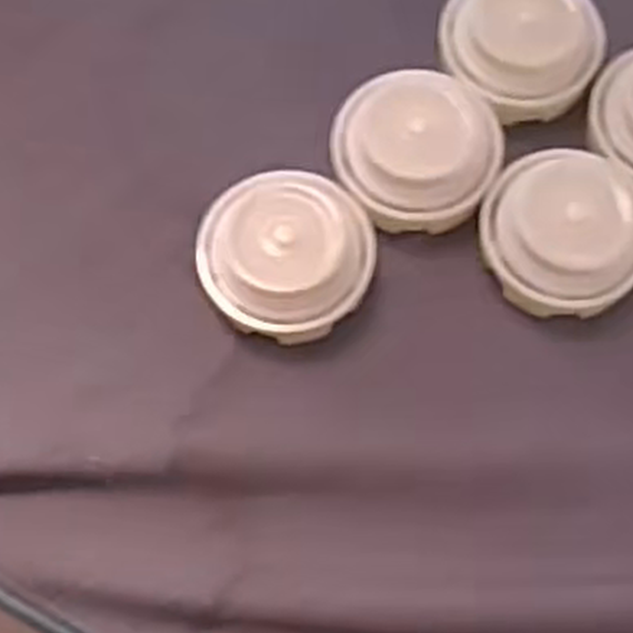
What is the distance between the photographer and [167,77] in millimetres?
447

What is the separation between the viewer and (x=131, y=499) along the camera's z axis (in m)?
0.39

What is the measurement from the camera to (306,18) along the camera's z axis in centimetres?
44.6

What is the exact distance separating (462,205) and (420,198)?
1.6 cm

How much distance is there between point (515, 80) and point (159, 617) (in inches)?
9.50

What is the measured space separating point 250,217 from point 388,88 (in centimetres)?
7.3

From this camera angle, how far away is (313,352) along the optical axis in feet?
1.33

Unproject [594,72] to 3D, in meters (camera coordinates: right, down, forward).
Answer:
(0.110, -0.096, 0.425)

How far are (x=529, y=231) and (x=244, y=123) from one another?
0.406ft

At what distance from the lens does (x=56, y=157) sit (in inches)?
17.33

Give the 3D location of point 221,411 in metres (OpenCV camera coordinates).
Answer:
(-0.034, 0.035, 0.396)

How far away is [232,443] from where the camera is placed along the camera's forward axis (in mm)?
390

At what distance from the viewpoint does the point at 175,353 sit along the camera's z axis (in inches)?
16.06

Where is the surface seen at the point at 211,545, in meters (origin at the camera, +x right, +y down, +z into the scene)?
(-0.036, 0.080, 0.376)

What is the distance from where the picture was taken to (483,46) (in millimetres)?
423

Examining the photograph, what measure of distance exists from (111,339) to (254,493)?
0.08 m

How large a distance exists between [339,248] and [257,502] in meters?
0.10

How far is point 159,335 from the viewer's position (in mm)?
412
